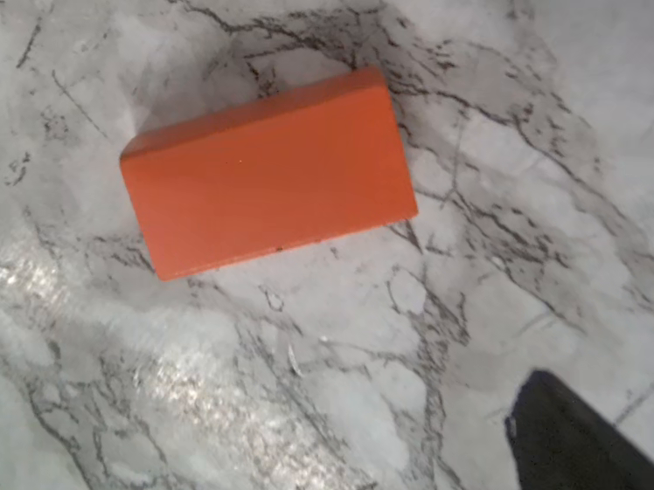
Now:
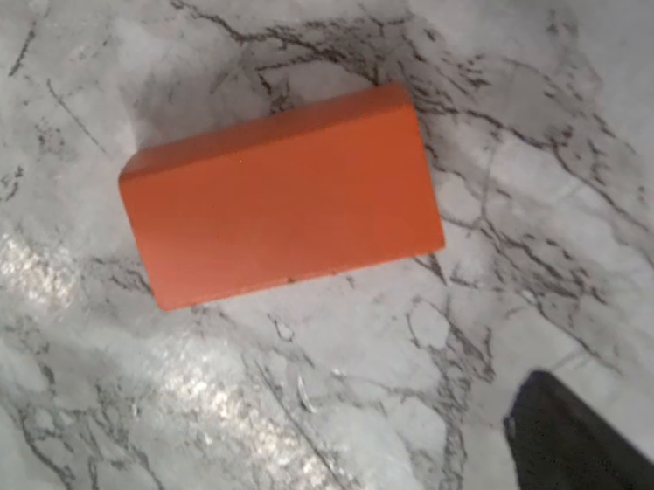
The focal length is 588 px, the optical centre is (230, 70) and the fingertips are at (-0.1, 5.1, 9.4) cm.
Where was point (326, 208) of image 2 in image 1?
[309, 181]
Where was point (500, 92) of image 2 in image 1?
[466, 73]
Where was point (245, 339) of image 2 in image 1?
[238, 309]
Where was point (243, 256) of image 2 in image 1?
[235, 230]
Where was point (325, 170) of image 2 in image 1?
[308, 147]
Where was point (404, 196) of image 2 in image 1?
[379, 168]
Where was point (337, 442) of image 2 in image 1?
[326, 405]
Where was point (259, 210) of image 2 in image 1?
[248, 185]
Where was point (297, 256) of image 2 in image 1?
[284, 228]
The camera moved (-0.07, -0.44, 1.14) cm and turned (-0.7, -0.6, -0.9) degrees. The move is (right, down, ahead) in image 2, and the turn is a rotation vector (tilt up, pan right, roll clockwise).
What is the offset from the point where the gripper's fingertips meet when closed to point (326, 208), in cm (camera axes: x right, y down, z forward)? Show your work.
Same point in image 1: (309, 181)
Lens distortion: small
Without the rotation = (309, 181) rotated by (0.7, 0.6, 0.9) degrees = (313, 175)
Disparity in y = 175 - 208 = -33 px
Pixels from centre = 175 - 70 = 105 px
Depth = (focal length * move down - pixels from centre * move ahead) / disparity = (588 * (-0.44) - 105 * 1.14) / (-33) = (-258.72 - 119.7) / (-33) = -378.42 / (-33) = 11.5 cm
Right of the camera ≈ 1.9 cm
Down from the camera ≈ 2.5 cm
From the fingertips = (right, down, depth) - fingertips = (1.9, 2.5, 11.5) - (-0.1, 5.1, 9.4) = (2.0, -2.6, 2.1) cm
Is that point where the fingertips would close? no
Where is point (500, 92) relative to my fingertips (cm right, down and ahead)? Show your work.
Same point in image 1: (466, 73)
Lens distortion: small
Without the rotation = (466, 73) rotated by (0.7, 0.6, 0.9) degrees = (473, 70)
Disparity in x = 473 - 500 = -27 px
Pixels from centre = 473 - 230 = 243 px
Depth = (focal length * move right - pixels from centre * move ahead) / disparity = (588 * (-0.07) - 243 * 1.14) / (-27) = (-41.16 - 277.02) / (-27) = -318.18 / (-27) = 11.8 cm
Right of the camera = (x - centre x) * depth / focal length = (500 - 230) * 11.8 / 588 = 5.4 cm
Down from the camera = (y - centre y) * depth / focal length = (92 - 70) * 11.8 / 588 = 0.4 cm
From the fingertips = (right, down, depth) - fingertips = (5.4, 0.4, 11.8) - (-0.1, 5.1, 9.4) = (5.5, -4.7, 2.4) cm
Is that point where the fingertips would close? no
